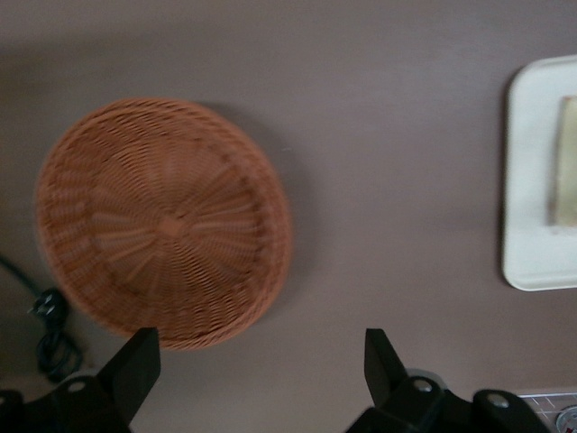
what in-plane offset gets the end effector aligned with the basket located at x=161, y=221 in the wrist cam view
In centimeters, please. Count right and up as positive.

-14.5, 0.7

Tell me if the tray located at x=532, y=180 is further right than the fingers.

Yes.

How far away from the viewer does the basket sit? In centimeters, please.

42.9

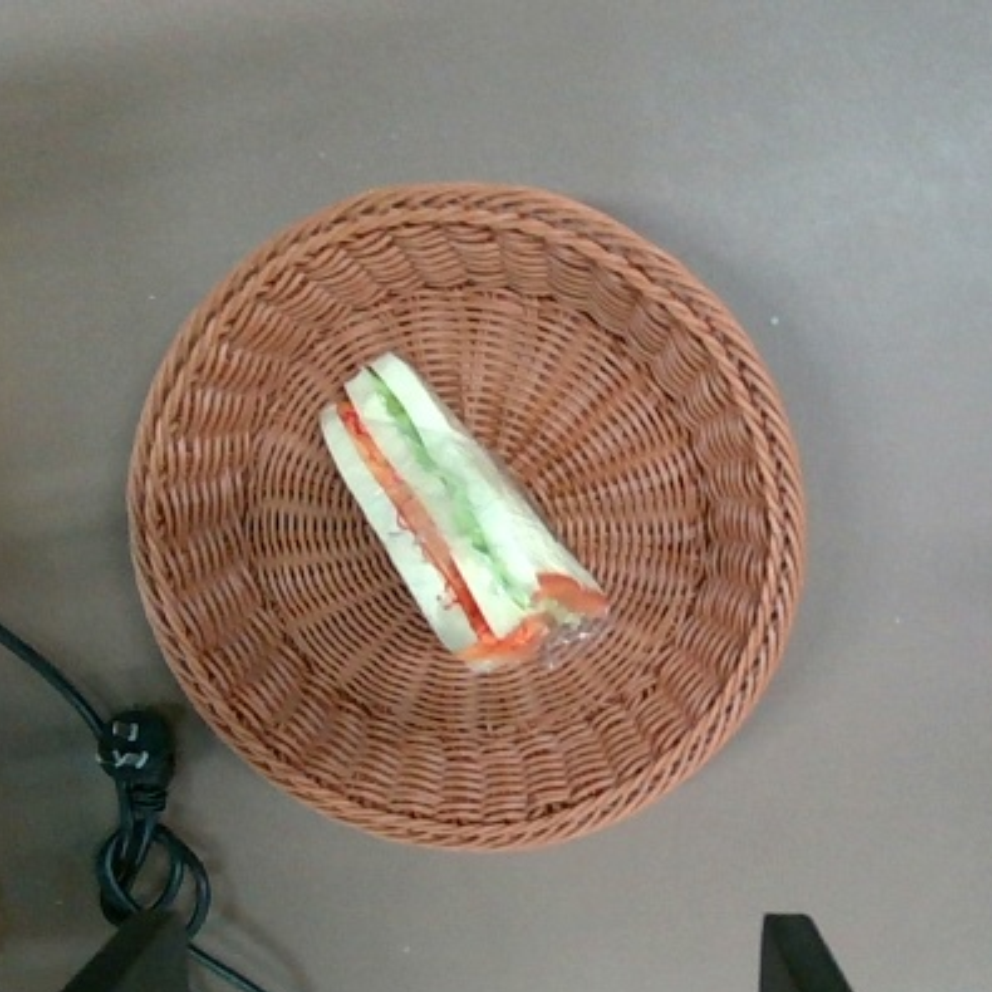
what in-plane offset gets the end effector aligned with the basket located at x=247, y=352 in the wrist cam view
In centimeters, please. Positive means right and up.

-11.8, 12.1

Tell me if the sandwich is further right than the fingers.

No.

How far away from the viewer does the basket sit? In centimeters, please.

41.6

